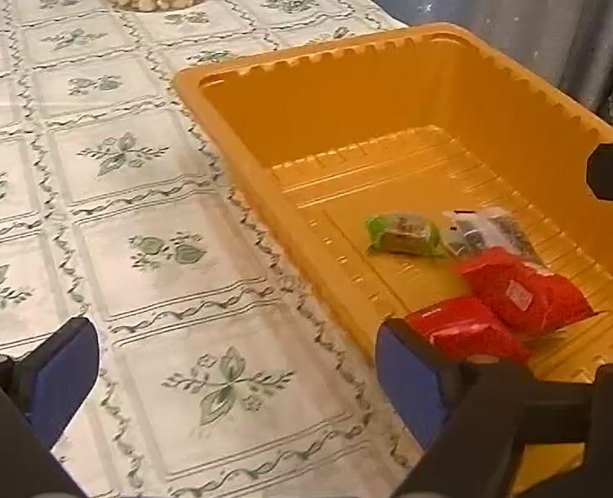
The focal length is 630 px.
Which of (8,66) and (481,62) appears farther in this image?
(8,66)

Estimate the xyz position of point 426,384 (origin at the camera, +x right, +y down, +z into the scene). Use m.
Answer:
(0.022, 0.025, 0.113)

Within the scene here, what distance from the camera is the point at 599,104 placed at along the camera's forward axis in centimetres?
130.1

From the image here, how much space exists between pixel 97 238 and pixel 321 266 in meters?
0.142

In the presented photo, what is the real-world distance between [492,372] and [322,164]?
29.1cm

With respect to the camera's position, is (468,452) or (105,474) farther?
(105,474)

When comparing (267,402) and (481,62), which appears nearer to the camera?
(267,402)

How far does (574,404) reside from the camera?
0.298 ft

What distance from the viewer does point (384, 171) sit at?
1.261 feet

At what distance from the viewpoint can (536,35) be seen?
122.1 cm

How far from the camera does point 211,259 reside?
317mm

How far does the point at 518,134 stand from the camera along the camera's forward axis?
1.226 ft

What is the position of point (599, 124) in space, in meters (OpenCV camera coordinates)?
(0.169, -0.067, 0.330)

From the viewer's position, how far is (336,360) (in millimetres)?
280

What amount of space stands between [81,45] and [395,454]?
1.283 feet

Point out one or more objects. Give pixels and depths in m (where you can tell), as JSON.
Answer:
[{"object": "clear packet", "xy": [488, 232]}, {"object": "orange tray", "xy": [425, 116], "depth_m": 0.421}, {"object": "counter", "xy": [54, 167], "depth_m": 0.352}, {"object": "green packet", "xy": [404, 234], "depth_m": 0.322}]

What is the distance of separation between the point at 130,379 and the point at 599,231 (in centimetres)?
26.3

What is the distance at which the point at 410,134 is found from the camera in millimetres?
415
